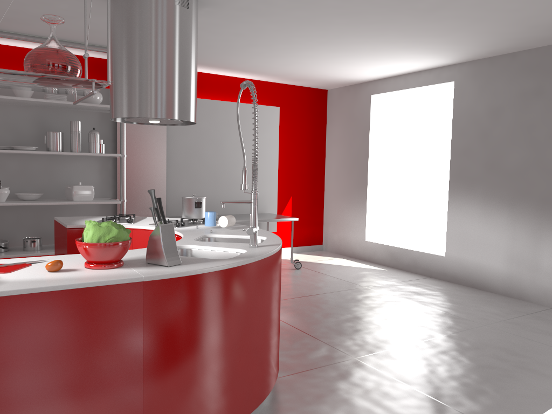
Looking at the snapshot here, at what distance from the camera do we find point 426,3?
3.65 metres

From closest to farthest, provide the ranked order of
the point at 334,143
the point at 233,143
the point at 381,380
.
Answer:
the point at 381,380 → the point at 233,143 → the point at 334,143

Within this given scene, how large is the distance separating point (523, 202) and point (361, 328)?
2.36m

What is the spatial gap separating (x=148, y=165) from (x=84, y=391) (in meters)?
4.30

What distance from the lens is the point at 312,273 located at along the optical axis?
241 inches

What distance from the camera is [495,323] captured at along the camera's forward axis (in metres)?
4.22

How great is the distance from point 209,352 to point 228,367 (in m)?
0.16

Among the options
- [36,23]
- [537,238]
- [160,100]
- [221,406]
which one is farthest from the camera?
[537,238]

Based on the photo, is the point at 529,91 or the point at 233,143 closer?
the point at 529,91

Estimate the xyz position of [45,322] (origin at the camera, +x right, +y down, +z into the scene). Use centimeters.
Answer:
(-82, 41, 170)

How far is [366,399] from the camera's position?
9.04 feet

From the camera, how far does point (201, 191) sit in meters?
6.31

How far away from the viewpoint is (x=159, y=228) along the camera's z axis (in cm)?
207

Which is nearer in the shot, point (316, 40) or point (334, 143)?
point (316, 40)

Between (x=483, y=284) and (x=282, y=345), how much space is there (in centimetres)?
293

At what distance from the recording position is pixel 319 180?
773 centimetres

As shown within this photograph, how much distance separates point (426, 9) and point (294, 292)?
9.80ft

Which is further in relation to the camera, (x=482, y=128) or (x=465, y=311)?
(x=482, y=128)

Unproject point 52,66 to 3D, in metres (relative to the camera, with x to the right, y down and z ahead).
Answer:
(-0.86, -0.54, 1.83)

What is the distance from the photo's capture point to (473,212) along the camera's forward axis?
5.48 meters

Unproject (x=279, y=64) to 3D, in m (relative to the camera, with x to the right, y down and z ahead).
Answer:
(0.04, -1.76, 5.90)

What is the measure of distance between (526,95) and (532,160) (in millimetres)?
679

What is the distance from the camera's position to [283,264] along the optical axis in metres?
6.62
